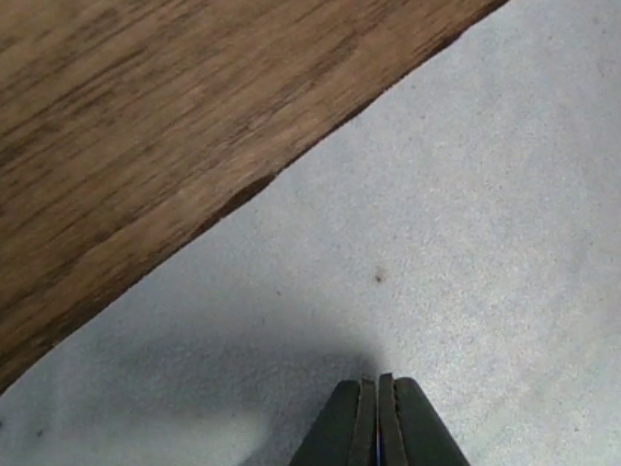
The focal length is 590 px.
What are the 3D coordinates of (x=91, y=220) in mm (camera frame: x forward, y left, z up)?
(80, 28, 2)

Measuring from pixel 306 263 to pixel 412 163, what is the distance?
0.024 meters

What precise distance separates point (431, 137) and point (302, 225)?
0.027 m

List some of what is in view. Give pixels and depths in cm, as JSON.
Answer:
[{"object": "cloth", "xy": [489, 269], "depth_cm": 10.5}]

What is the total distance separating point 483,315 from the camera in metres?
0.106

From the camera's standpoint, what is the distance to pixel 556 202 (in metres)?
0.108

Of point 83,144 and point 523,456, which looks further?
point 523,456

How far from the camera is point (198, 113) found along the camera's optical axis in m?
0.083

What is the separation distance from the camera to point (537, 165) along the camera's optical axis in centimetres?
10.5

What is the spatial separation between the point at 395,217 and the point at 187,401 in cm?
4.2

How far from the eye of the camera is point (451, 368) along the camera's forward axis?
0.105 metres

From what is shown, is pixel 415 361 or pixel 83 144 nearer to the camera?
pixel 83 144

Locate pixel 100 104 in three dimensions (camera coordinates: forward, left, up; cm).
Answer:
(7.8, 2.7, 1.7)

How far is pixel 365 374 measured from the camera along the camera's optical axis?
0.099m

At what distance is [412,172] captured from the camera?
0.317 feet

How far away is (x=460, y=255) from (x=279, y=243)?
0.033m

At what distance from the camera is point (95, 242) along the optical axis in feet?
0.265
